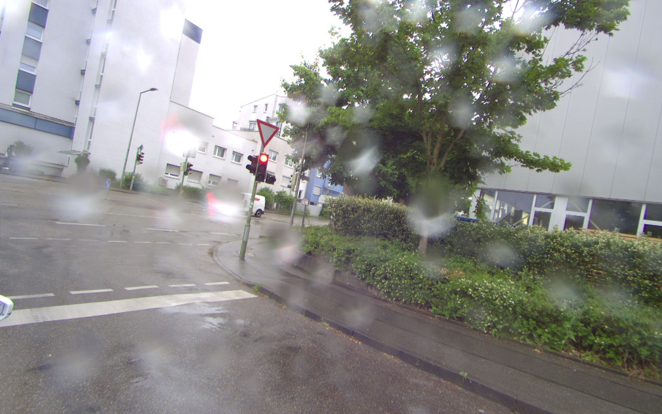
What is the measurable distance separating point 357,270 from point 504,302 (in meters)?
3.11

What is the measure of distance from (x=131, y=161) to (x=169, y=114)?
242 inches

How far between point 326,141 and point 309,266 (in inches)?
345

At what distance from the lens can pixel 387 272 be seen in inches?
273

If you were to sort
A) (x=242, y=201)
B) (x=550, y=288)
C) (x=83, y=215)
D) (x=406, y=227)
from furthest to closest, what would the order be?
(x=242, y=201) → (x=83, y=215) → (x=406, y=227) → (x=550, y=288)

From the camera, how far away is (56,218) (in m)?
12.3

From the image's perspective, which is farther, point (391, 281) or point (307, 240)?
point (307, 240)

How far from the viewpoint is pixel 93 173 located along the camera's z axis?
96.2ft

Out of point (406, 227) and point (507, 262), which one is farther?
point (406, 227)

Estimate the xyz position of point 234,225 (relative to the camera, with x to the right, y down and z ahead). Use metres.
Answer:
(-6.15, 0.55, 21.29)

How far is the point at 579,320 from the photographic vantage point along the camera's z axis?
488cm

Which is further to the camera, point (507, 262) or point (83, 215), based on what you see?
point (83, 215)

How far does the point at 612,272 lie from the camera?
5.78 metres

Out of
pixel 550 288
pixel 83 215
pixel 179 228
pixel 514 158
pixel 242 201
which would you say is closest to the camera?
pixel 550 288

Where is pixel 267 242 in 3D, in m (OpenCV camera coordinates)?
(-3.07, 1.17, 16.03)

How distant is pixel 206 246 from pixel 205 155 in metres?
29.4

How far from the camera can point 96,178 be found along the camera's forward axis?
28.0m

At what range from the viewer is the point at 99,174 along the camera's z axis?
2816cm

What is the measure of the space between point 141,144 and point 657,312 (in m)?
36.4

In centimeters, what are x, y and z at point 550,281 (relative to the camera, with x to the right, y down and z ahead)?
(422, 121, 658)

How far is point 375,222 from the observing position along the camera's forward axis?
9926mm

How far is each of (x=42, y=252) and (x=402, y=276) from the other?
7.35m

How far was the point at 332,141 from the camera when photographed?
1511 centimetres
